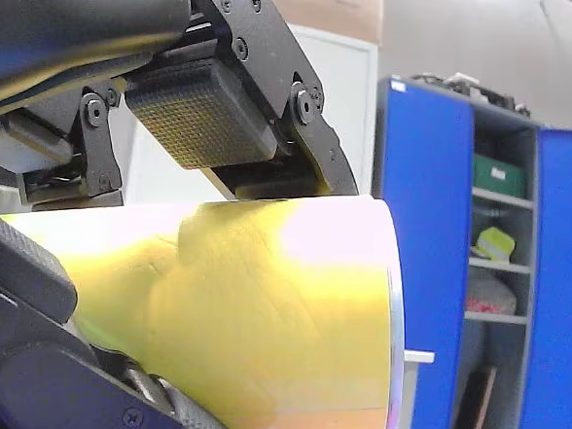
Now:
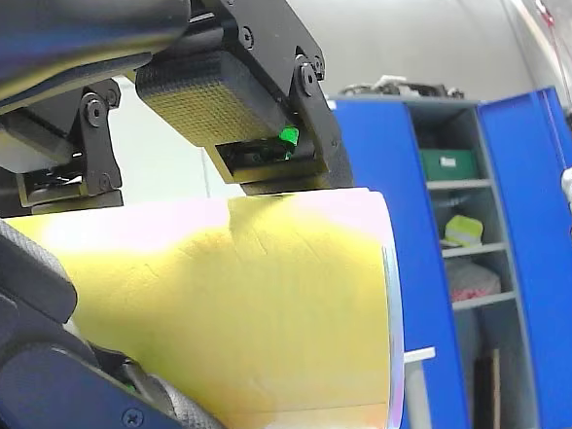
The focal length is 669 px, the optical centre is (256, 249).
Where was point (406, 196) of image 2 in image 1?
[449, 195]
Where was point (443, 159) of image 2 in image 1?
[494, 169]
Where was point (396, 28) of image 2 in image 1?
[482, 31]
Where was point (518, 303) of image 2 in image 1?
[528, 331]
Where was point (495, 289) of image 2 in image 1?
[510, 309]
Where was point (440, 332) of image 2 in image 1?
[445, 337]
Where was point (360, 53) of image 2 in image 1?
[441, 45]
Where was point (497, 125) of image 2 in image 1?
[554, 152]
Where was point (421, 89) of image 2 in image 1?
[491, 97]
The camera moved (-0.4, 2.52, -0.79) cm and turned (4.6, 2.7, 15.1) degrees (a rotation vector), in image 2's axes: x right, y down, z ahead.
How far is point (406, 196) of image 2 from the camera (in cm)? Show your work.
In image 1: (449, 195)
Lens distortion: too large to triangulate
Estimated depth ~ 278.3 cm
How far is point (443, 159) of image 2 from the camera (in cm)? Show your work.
In image 1: (494, 169)
Lens distortion: too large to triangulate
Estimated depth ~ 308.3 cm
